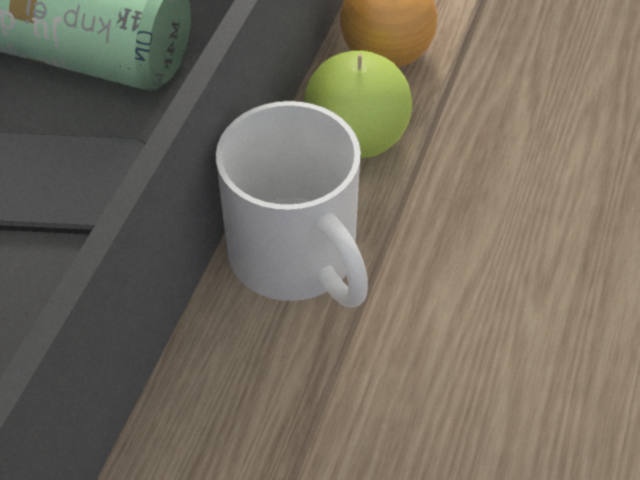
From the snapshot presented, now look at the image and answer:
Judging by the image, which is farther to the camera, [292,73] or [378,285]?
[378,285]

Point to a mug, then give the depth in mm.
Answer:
(288,173), 573 mm

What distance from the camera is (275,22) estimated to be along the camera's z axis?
0.563 meters

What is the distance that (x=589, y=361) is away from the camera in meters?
1.494

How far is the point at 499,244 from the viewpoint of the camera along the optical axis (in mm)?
1626

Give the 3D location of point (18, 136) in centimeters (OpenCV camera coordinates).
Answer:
(-18.7, -6.4, 61.0)

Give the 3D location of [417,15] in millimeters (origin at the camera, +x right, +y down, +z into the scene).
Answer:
(62, -142, 622)

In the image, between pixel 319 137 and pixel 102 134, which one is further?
pixel 102 134

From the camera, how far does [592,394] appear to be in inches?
57.50

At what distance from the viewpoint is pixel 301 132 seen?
0.544 meters

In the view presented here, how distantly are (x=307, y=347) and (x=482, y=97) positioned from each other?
4.494ft

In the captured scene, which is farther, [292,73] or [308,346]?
[292,73]

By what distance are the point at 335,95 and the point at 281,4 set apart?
60 mm

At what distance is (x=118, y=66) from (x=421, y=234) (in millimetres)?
1077

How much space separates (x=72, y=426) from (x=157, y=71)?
0.261m

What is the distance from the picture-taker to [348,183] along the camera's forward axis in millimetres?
496

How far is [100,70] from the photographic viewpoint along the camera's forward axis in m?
0.616

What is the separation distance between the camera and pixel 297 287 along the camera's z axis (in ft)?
1.776
